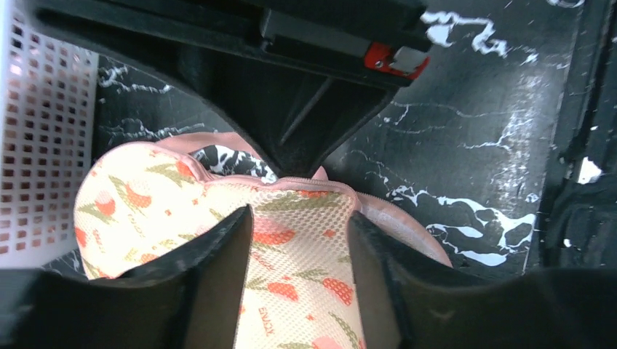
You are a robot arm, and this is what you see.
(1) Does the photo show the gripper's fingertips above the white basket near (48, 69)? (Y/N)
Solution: N
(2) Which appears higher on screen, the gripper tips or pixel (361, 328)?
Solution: the gripper tips
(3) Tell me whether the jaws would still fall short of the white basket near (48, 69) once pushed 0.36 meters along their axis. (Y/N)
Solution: N
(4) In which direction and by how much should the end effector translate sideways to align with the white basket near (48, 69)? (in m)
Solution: 0.225 left
